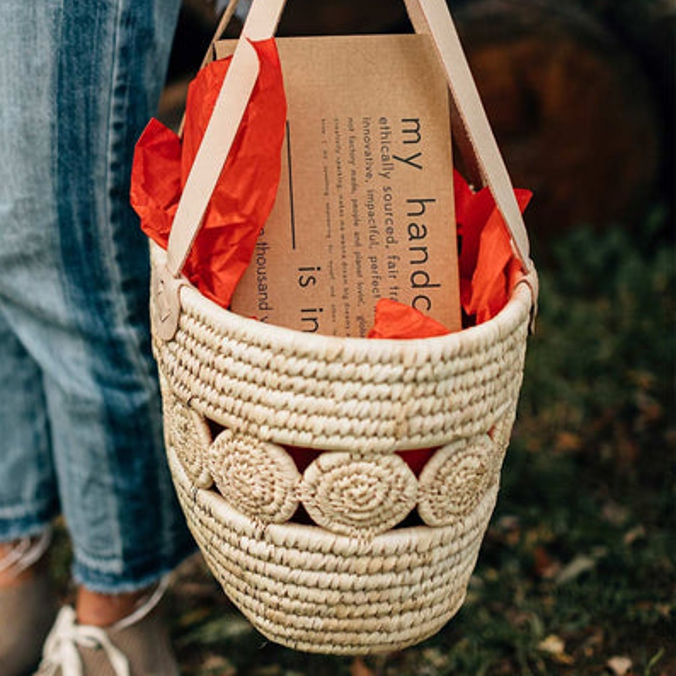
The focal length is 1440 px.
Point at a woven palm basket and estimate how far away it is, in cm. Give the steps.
Position in the image: (356, 486)
Endpoints: (162, 394), (482, 527)
Size in pixels = sqrt((482 - 162)^2 + (527 - 394)^2) = 347 px
Actual size ≈ 24.6 cm
Distance from the camera = focal length * actual size / size in pixels = 1440 * 24.6 / 347 = 102.1 cm
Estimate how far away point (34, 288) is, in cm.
121.0
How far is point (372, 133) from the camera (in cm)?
109.8
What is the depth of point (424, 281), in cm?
109.3
